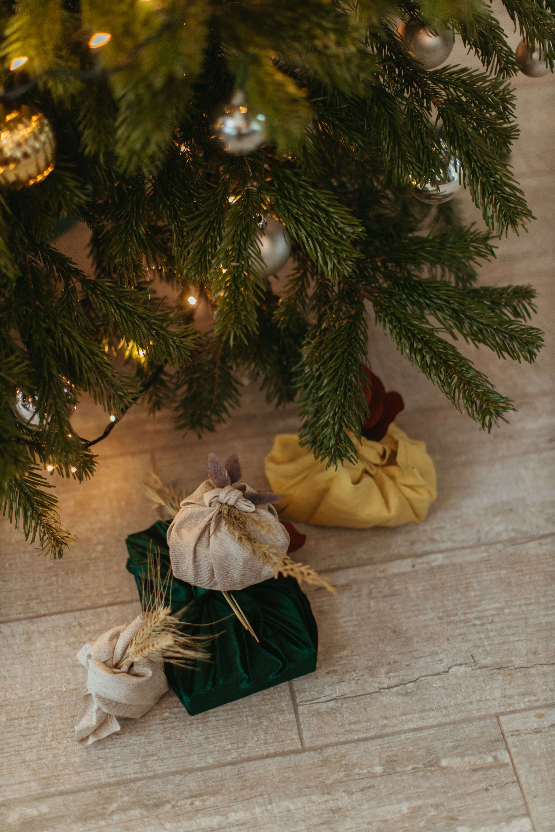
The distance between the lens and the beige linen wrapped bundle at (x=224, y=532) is 72.5cm.
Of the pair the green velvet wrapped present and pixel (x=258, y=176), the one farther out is the green velvet wrapped present.
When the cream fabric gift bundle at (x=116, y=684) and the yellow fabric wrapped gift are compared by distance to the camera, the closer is the cream fabric gift bundle.
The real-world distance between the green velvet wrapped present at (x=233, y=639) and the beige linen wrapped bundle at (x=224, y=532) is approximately 13.4cm.
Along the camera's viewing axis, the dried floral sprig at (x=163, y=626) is 74.9cm out.
